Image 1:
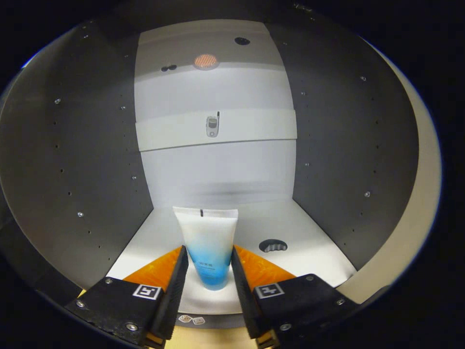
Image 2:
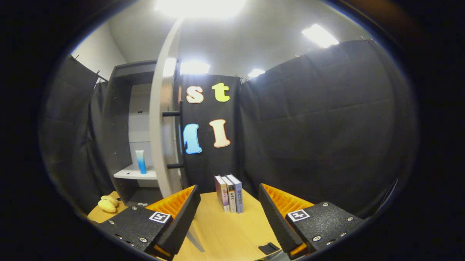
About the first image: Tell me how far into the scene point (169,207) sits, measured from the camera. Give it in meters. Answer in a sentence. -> Its depth is about 0.181 m.
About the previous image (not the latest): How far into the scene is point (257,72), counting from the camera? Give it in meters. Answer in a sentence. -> Its depth is about 0.147 m.
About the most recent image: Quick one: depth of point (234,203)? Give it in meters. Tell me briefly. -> Roughly 0.605 m.
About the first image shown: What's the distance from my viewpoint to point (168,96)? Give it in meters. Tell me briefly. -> Maybe 0.144 m.
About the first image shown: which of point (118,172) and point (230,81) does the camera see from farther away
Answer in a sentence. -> Point (230,81) lies farther out.
